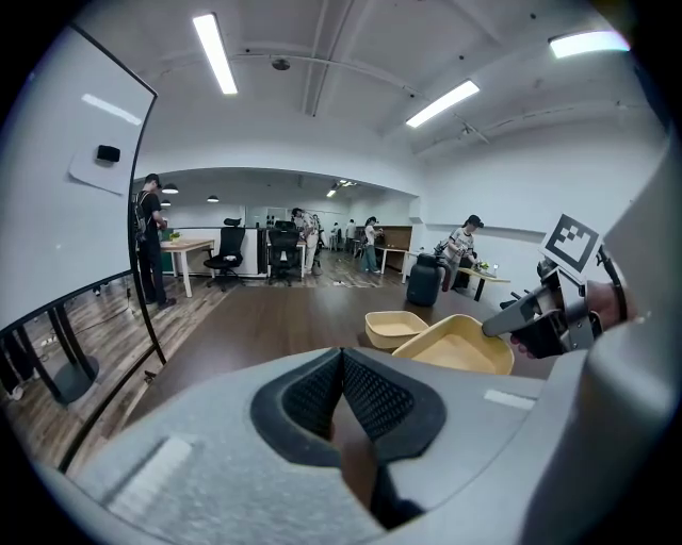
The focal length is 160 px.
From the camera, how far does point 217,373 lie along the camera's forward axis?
0.756 feet

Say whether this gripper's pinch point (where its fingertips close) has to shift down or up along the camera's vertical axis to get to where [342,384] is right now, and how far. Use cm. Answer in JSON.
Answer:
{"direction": "down", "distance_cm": 2.8}

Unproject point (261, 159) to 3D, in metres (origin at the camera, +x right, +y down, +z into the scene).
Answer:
(-1.409, -2.038, 2.407)

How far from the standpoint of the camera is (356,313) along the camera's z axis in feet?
1.779

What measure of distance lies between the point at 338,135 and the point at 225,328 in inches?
143.77

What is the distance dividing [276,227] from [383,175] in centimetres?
247.3

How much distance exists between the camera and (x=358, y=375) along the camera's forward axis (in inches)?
3.44

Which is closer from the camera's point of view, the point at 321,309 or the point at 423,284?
the point at 321,309

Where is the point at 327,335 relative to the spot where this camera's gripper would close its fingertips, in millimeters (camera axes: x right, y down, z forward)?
(-38, 118, 295)

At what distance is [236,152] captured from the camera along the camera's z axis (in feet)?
7.302

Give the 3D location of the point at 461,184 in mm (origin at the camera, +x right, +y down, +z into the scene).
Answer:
(2437, -1719, 2506)

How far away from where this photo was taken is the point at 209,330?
342 mm

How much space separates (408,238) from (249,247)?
3.933m

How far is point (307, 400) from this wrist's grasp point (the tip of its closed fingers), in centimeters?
4.9

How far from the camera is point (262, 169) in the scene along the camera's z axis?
2.555 meters

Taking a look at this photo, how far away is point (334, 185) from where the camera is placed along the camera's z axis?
4996 millimetres

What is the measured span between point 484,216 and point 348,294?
3109mm

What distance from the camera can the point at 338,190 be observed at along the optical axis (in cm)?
516.3

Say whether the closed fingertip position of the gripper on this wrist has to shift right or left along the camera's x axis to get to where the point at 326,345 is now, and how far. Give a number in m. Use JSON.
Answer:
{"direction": "left", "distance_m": 0.038}

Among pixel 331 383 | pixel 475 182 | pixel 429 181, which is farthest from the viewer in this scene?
pixel 429 181

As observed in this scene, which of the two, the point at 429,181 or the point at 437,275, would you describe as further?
the point at 429,181

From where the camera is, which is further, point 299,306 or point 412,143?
point 412,143

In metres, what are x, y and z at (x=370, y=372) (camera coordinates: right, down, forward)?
(0.017, 0.056, 0.079)

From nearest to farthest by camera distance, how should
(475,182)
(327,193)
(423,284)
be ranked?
(423,284) → (475,182) → (327,193)

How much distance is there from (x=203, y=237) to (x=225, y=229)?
49.4cm

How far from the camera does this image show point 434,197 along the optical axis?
10.507 feet

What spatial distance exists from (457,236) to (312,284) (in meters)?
2.522
